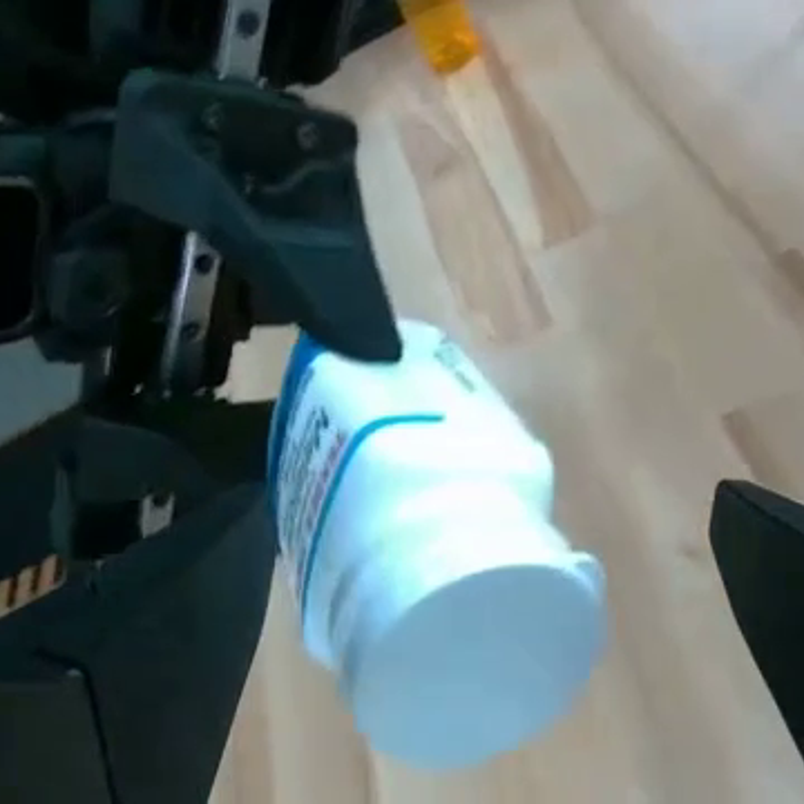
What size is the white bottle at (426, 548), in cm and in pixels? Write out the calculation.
Actual span: about 7.6 cm
Opposite edges: (338, 356), (517, 745)
Span in the image = sqrt((517 - 338)^2 + (745 - 356)^2) = 428 px
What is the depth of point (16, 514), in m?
1.907
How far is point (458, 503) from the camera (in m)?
0.114
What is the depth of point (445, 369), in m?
0.147
